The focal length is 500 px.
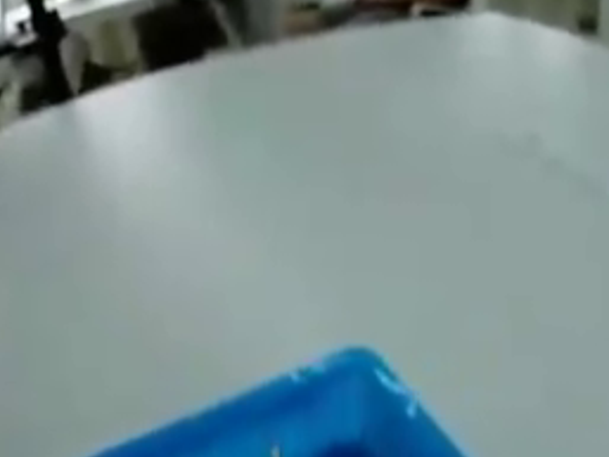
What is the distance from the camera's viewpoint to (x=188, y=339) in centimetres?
25.9

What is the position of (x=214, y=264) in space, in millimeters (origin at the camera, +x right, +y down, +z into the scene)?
(-57, 22, 313)

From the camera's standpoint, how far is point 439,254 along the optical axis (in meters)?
0.31

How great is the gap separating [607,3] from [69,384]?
2670 millimetres

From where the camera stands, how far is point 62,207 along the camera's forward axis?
0.39m

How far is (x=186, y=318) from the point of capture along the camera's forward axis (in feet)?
0.90

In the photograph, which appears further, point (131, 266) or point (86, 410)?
point (131, 266)

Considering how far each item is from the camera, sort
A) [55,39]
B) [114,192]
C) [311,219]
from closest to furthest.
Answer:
[311,219] → [114,192] → [55,39]

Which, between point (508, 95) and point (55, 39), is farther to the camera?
point (55, 39)

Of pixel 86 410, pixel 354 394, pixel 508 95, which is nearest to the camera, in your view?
pixel 354 394

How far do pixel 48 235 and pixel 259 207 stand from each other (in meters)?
0.17

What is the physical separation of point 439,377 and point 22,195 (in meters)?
0.40

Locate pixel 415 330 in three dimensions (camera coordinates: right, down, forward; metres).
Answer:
(0.059, 0.053, 0.256)

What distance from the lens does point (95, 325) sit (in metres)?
0.27

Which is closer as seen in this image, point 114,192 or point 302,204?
point 302,204

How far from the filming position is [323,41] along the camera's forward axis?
787 mm

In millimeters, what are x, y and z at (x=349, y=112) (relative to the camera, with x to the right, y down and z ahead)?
(47, -121, 510)

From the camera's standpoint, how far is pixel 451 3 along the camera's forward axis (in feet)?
5.40

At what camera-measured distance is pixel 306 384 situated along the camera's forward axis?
17.1 cm

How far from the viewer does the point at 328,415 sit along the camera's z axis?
0.601 ft

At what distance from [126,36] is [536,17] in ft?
8.10

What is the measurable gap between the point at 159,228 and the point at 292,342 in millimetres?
150

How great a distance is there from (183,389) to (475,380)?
143 millimetres
